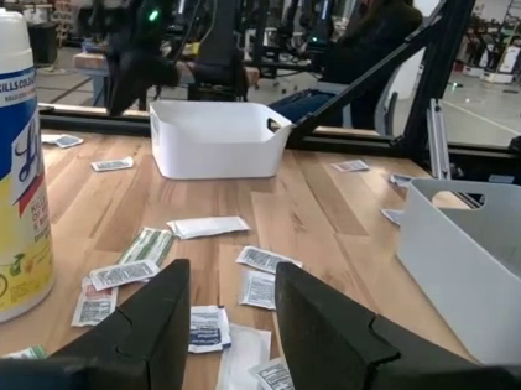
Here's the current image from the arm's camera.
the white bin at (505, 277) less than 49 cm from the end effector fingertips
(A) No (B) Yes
B
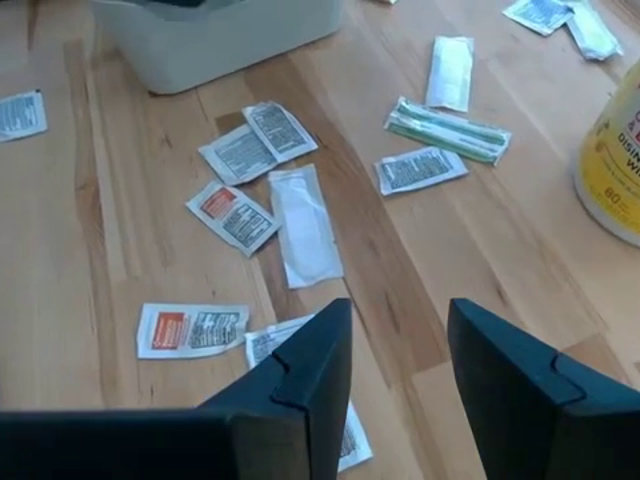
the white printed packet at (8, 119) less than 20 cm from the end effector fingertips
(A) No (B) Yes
A
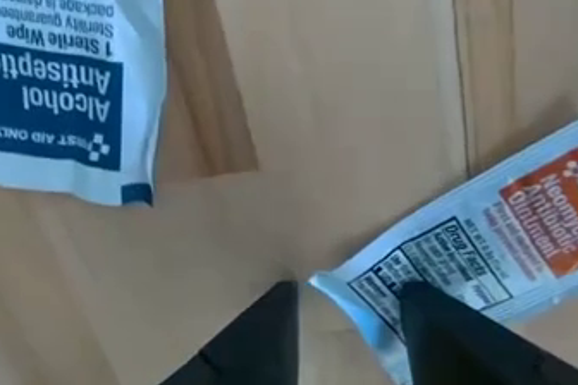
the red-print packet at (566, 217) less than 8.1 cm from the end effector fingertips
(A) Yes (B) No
A
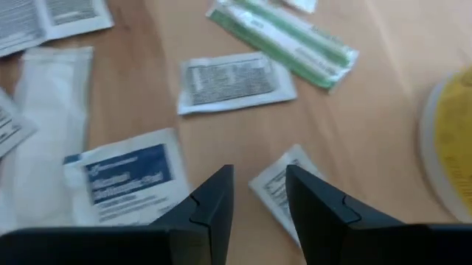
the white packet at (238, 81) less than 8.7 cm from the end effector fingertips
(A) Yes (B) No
A
